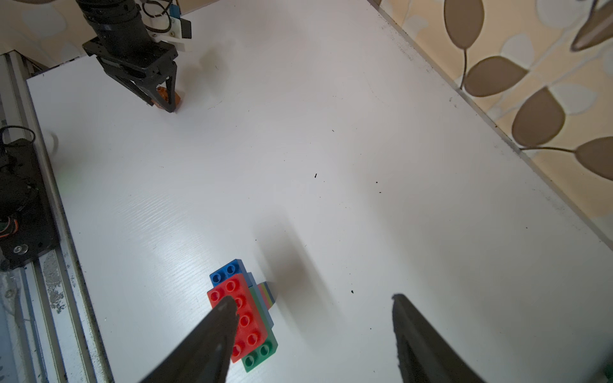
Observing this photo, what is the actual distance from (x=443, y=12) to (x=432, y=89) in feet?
0.388

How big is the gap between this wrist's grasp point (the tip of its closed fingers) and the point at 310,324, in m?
0.244

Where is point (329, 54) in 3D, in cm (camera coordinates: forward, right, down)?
(45.4, 4.3, -26.5)

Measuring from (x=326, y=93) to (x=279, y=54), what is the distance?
0.436 feet

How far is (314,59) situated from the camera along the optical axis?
0.448 m

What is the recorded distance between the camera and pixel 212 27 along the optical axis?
46.5 centimetres

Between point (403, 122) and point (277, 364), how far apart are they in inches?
16.64

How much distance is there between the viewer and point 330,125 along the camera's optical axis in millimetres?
402

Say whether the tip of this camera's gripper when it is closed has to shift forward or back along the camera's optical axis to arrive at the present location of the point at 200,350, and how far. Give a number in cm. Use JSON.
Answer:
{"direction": "back", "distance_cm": 2.4}

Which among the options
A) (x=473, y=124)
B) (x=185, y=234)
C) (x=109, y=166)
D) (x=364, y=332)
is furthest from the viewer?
(x=473, y=124)

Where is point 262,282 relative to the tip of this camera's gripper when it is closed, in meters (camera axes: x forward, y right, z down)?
(0.223, -0.071, 0.079)

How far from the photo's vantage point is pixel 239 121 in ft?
1.309

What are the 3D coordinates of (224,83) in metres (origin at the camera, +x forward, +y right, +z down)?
(0.423, -0.169, -0.193)

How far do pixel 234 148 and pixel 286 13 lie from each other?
328mm

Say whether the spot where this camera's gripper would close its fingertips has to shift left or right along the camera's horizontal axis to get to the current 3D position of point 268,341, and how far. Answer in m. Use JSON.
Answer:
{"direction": "left", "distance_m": 0.042}

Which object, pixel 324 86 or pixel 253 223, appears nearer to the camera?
pixel 253 223

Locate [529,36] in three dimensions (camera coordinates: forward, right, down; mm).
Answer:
(307, 315, -203)

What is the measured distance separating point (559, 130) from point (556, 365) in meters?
0.319

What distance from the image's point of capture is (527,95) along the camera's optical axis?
343 millimetres

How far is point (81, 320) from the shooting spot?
299mm

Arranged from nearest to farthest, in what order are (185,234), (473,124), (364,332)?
(364,332) → (185,234) → (473,124)

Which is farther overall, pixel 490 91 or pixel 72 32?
pixel 72 32

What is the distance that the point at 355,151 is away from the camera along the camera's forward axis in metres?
0.387

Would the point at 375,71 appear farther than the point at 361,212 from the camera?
Yes

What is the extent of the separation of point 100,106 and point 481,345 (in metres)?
0.731

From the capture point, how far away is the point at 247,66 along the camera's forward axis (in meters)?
0.437

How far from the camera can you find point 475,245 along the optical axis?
34.3cm
